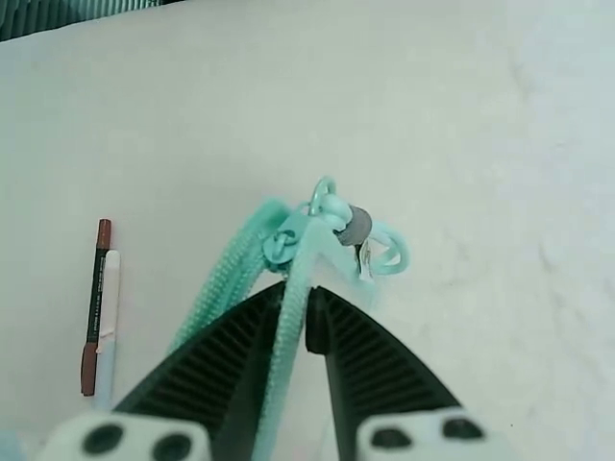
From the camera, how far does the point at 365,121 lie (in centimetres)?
29.1

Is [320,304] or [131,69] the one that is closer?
[320,304]

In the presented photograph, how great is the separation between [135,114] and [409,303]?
24.2cm

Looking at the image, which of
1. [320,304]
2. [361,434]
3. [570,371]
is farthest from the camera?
[570,371]

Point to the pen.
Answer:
[97, 305]

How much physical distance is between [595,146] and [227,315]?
0.825ft

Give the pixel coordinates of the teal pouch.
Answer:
(241,270)

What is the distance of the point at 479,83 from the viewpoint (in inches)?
10.94

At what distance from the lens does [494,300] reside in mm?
266

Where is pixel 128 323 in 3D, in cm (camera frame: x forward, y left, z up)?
(31.5, 13.6, -6.7)

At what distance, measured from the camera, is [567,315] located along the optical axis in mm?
257

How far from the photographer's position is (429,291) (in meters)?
0.27

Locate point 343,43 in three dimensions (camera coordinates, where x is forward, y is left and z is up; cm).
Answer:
(29.8, -1.9, 12.8)

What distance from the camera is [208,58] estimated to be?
31.8 cm

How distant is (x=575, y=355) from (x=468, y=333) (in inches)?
2.37

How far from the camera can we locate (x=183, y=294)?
0.31 m

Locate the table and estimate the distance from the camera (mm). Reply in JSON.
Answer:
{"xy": [461, 115], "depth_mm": 279}

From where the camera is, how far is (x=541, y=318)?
260 mm

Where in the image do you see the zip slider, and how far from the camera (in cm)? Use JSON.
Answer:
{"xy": [285, 241], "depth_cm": 14.3}

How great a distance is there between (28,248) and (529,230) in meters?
0.36
